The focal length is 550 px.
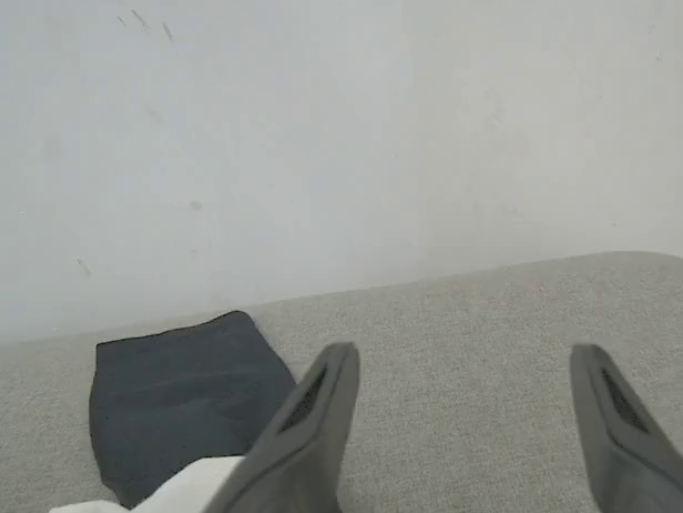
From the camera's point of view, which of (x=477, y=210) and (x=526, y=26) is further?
(x=477, y=210)

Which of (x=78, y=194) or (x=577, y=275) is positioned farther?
(x=78, y=194)

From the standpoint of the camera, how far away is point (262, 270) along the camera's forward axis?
60.7 cm

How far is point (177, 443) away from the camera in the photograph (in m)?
0.304

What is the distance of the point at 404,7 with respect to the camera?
48.0 centimetres

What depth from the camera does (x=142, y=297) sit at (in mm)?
622

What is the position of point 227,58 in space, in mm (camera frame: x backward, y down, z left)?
(-507, -167, 93)

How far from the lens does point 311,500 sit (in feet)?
0.278

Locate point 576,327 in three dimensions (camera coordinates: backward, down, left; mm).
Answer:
(-357, 49, -161)

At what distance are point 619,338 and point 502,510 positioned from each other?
163mm

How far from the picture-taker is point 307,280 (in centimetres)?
61.2

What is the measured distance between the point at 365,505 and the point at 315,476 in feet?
0.623

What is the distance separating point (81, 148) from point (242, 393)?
326mm

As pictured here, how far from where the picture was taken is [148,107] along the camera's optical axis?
1.736 feet

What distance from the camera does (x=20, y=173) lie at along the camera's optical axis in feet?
1.841

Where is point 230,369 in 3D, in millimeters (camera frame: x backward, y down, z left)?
(-363, 71, 68)

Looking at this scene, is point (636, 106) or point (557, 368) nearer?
point (557, 368)

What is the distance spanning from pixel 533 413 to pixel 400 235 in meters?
0.320

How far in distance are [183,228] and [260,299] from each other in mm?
105

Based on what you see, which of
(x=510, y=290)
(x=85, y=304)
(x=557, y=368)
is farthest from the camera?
(x=85, y=304)

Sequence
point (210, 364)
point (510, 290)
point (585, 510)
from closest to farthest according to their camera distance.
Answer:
point (585, 510), point (210, 364), point (510, 290)

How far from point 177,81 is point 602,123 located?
1.302 feet

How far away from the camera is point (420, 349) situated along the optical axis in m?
0.361
